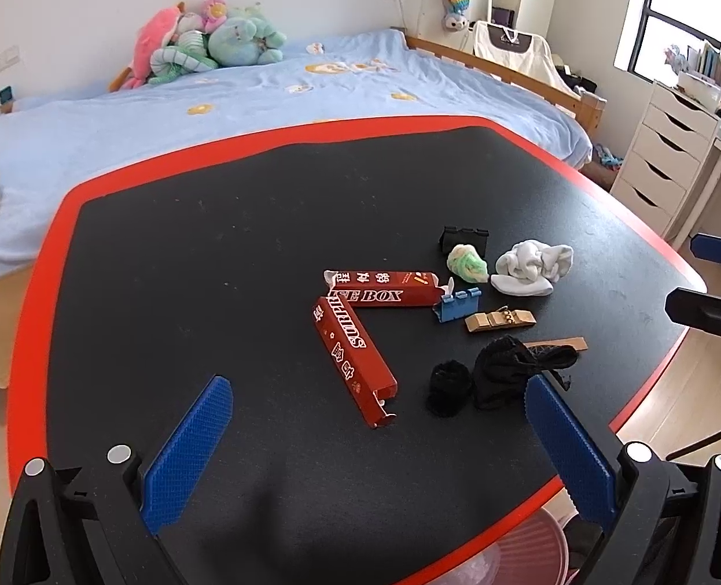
Who is nearer to the camera, the surface at (172, 314) or the surface at (230, 570)?
The surface at (230, 570) is nearer.
Give the depth of the surface at (195, 177) relative to the camera.
Looks like 371 mm.
The surface at (506, 371): more than 290 mm from the lens or not? (yes/no)
No.
How far is the surface at (455, 248) to the surface at (224, 403)?
Approximately 218 mm.
Estimate the distance from the camera to the surface at (469, 107).
Looks like 826 mm.
Tell me the distance from the viewpoint to the surface at (455, 248).
The surface at (455, 248) sits about 277 mm away.
Please tell me the depth of the surface at (224, 403) as seen from the camera.
I'd say 111 mm.
Estimate, in the real 3D scene, the distance from the surface at (195, 177) to the surface at (172, 314).
Roughly 209 mm in a straight line.
